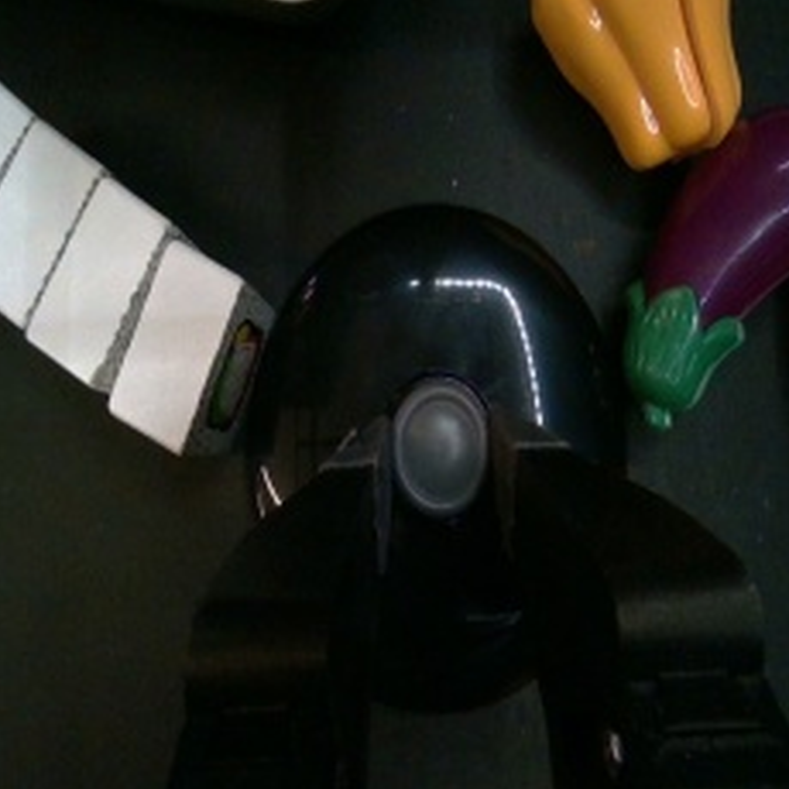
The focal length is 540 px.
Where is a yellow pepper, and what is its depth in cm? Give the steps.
Pixel: (639, 29)
Endpoints: (550, 53), (732, 53)
Span in pixels = 732 - 550 = 182 px
Actual span ≈ 4.7 cm
Depth = focal length × actual span / span in pixels = 540 × 4.7 / 182 = 13.9 cm
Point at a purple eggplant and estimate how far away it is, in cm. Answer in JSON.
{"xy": [773, 197], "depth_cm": 13.9}
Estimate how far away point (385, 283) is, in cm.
15.7
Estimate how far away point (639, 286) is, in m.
0.152
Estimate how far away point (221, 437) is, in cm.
15.4
